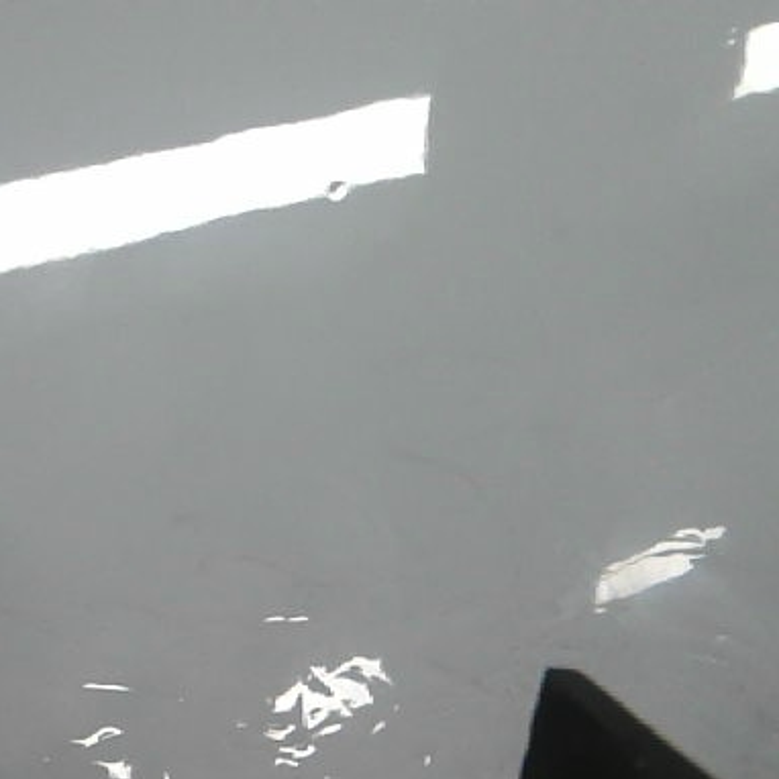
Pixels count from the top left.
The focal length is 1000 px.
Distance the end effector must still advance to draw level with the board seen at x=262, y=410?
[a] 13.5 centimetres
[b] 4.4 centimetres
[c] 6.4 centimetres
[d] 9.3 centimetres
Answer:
a
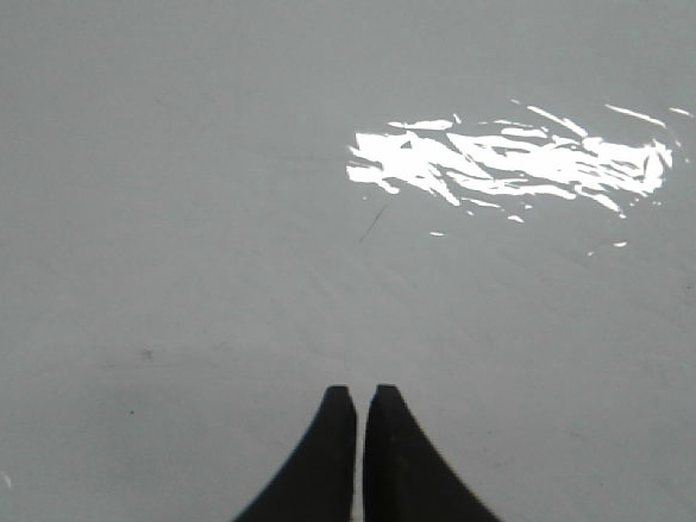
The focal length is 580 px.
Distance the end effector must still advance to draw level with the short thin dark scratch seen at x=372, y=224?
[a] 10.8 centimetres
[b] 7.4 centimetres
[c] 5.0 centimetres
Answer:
a
